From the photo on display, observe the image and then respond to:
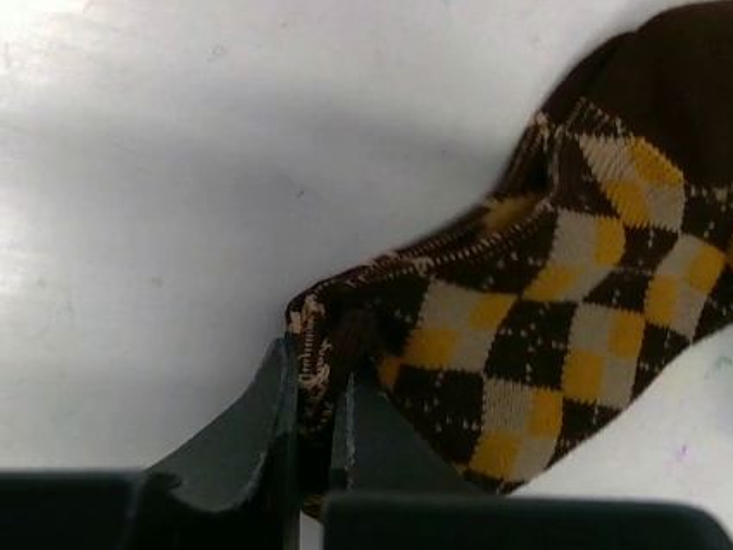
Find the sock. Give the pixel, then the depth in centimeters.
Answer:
[618,292], 17.1 centimeters

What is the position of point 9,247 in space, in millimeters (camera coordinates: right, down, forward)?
(-69, -5, 129)

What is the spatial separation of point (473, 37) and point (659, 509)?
0.443 feet

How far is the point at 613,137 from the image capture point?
0.528 feet

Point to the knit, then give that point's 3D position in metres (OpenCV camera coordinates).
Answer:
(325, 361), at (-0.008, 0.017, 0.130)

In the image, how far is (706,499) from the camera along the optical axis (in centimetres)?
22.2

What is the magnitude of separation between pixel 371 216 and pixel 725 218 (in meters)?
0.10

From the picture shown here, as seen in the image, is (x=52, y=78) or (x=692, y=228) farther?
(x=692, y=228)

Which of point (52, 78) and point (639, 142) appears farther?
point (639, 142)

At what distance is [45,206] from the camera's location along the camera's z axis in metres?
0.13

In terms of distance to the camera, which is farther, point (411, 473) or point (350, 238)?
point (350, 238)

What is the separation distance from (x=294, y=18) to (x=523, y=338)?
90 millimetres

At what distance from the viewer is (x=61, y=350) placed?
0.14m

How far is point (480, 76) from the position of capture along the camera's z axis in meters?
0.15

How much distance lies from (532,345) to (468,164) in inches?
1.84

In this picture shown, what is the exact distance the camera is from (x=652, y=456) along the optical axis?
207 mm

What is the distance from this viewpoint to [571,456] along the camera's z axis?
195 millimetres

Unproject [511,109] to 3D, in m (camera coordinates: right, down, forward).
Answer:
(0.034, -0.039, 0.159)

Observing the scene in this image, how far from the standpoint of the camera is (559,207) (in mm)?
157
